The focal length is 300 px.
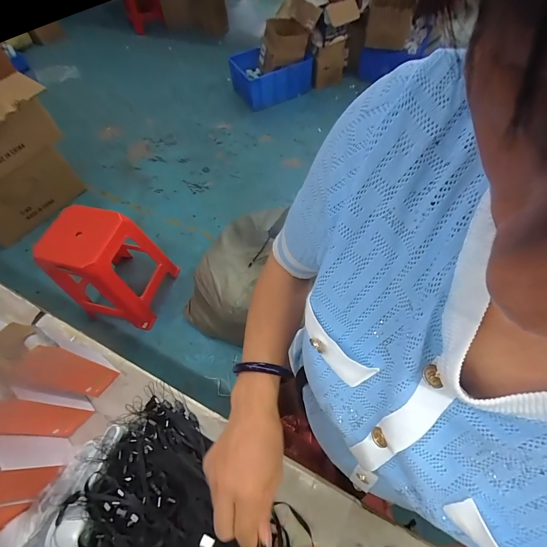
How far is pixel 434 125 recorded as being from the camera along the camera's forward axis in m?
0.182

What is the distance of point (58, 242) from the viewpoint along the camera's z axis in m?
1.063

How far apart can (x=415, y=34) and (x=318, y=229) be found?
1.995 metres

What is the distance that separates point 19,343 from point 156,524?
1.063 feet

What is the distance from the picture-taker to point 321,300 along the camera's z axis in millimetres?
249

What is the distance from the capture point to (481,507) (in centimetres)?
21.2

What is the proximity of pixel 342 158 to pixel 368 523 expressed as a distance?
52.0 cm

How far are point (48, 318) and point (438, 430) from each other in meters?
0.733

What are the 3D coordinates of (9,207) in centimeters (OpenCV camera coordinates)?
(-141.8, -35.7, 159.1)

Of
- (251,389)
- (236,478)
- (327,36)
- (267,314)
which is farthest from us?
(327,36)

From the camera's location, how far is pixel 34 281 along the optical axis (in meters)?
1.562

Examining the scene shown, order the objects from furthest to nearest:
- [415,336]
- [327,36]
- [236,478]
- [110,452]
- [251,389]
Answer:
1. [327,36]
2. [110,452]
3. [251,389]
4. [236,478]
5. [415,336]

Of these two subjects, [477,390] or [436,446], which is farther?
[436,446]

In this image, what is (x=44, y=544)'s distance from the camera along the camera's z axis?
1.311 ft

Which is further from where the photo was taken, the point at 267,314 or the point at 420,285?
the point at 267,314

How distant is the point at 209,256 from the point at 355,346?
1091mm

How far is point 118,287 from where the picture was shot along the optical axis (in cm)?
117.1

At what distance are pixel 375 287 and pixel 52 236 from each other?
122.6 cm

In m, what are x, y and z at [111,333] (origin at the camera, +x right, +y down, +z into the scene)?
(-0.775, 0.285, 1.417)

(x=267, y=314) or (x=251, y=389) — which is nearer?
(x=251, y=389)

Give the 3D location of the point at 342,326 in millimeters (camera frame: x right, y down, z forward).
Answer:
(59, 45, 250)

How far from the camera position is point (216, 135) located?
2.023 metres

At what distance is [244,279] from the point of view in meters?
1.246
